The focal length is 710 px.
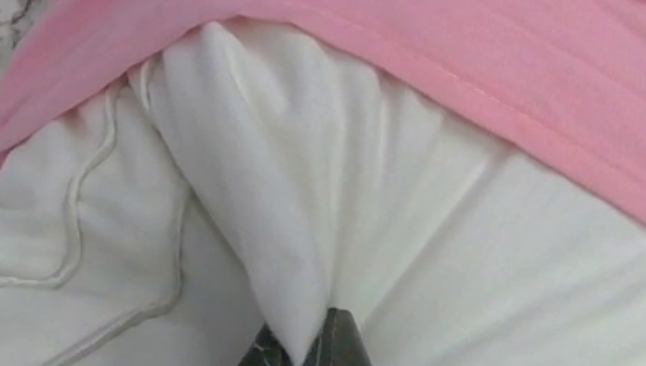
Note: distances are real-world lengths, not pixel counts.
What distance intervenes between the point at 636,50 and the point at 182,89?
0.376 feet

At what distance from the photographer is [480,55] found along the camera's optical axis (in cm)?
16.9

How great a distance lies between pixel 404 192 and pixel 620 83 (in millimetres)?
66

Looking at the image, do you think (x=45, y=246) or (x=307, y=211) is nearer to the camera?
(x=307, y=211)

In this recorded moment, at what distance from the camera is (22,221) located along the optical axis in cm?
18.1

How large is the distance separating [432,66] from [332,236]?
0.153 feet

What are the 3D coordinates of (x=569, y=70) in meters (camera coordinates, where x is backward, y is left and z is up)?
(-0.174, -0.060, 0.027)

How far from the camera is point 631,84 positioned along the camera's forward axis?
0.179 m

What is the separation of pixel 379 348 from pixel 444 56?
6.8 cm

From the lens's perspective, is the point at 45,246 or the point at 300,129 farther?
the point at 45,246

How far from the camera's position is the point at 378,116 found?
158mm

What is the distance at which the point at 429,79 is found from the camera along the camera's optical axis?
0.162m

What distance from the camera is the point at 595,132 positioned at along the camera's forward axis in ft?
0.563

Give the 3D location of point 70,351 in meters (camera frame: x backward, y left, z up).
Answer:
(-0.181, 0.064, -0.043)

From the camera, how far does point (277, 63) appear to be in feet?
0.523

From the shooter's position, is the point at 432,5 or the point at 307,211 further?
the point at 432,5

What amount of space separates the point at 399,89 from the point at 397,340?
5.6 cm

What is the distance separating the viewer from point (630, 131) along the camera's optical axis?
6.88 inches

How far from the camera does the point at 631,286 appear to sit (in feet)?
0.537

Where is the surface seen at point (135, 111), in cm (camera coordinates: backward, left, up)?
(-17.5, 4.5, 1.7)
